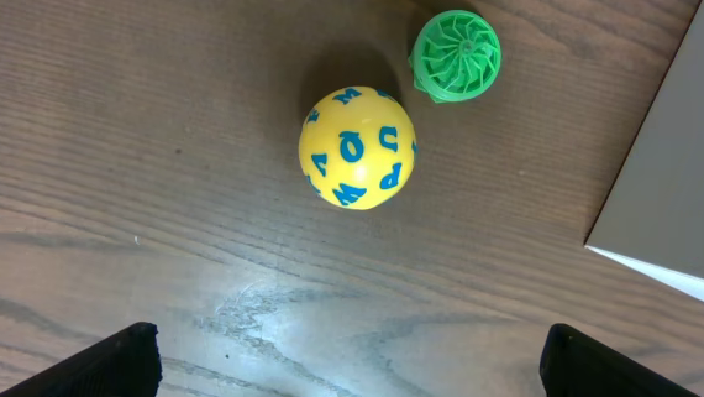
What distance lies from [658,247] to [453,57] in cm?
15.1

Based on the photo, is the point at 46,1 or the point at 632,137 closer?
the point at 46,1

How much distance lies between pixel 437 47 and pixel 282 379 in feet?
0.752

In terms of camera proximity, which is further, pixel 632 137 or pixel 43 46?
pixel 632 137

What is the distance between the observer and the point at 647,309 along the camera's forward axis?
28.2 cm

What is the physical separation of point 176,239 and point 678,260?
280 mm

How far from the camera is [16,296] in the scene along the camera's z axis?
0.807 ft

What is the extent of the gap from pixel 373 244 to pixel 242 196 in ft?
0.294

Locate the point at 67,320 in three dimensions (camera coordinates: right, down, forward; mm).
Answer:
(-182, 78, 250)

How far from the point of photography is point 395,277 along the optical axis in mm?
265

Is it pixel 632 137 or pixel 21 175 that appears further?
pixel 632 137

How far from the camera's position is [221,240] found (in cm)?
25.4

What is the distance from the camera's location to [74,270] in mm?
248

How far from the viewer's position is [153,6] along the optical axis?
0.791 ft

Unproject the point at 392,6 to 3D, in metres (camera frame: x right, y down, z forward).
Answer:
(0.025, -0.120, 0.253)

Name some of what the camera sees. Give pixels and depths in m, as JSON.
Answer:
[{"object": "green ribbed ball", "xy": [456, 56], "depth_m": 0.229}]

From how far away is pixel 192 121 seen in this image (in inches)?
9.75

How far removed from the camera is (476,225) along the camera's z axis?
0.267m
